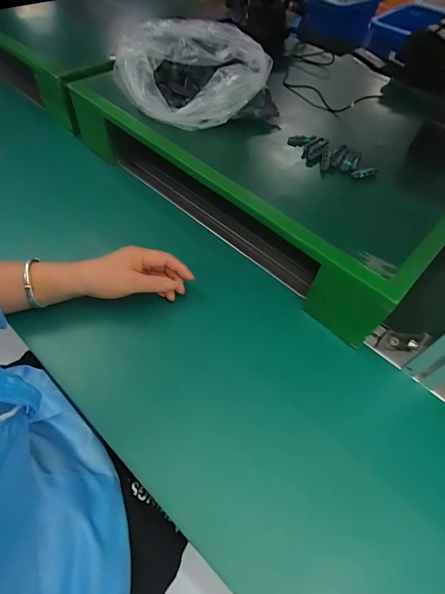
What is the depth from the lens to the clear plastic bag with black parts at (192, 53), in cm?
52.5
